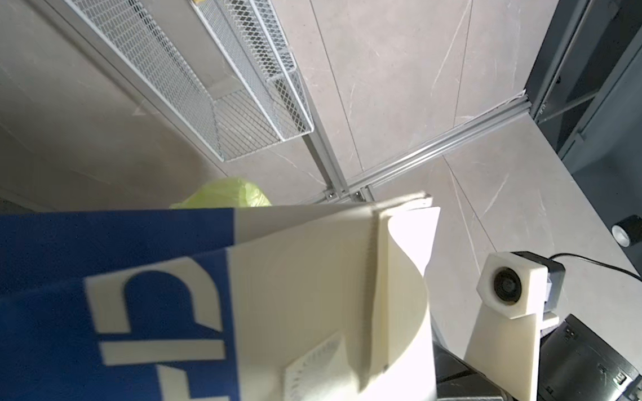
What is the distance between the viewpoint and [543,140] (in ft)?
2.929

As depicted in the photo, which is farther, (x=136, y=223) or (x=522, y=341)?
(x=522, y=341)

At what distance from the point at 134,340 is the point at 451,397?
157 mm

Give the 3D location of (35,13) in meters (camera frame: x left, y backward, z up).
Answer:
(0.281, -0.437, 0.175)

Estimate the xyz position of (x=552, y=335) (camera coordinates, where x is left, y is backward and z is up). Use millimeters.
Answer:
(-172, -254, -94)

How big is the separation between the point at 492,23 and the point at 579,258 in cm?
51.1

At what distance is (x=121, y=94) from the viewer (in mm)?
546

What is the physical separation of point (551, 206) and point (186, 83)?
2.602ft

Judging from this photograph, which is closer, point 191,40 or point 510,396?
point 510,396

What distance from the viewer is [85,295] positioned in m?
0.094

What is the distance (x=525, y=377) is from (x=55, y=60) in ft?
1.818

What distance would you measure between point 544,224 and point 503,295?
0.738m

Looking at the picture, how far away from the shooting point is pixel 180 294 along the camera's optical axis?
102 millimetres

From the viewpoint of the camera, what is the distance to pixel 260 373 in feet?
0.371

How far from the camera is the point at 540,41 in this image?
2.502 ft

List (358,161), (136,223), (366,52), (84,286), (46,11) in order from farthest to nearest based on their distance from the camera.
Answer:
(358,161)
(366,52)
(46,11)
(136,223)
(84,286)

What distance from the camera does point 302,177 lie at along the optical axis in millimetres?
867

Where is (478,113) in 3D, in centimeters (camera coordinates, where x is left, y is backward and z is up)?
(-40.3, -91.9, 20.6)

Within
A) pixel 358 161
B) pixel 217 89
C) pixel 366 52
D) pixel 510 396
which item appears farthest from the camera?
pixel 358 161

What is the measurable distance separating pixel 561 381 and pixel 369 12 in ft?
1.648

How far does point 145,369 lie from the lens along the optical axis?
101 mm

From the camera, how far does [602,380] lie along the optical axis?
9.23 inches

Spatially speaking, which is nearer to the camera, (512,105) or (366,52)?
(366,52)
